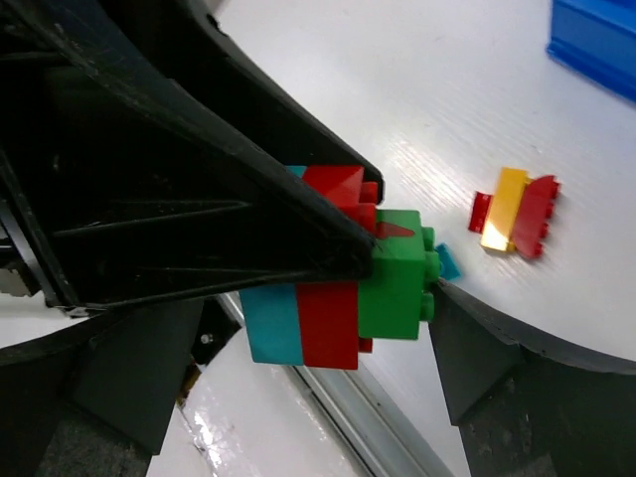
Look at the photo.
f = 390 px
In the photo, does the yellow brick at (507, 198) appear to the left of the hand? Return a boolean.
False
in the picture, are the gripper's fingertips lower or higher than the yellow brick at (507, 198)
Lower.
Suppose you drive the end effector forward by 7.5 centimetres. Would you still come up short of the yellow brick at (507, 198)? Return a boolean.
True
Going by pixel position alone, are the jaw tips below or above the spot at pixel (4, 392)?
Above.
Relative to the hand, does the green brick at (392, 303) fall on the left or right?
Right.
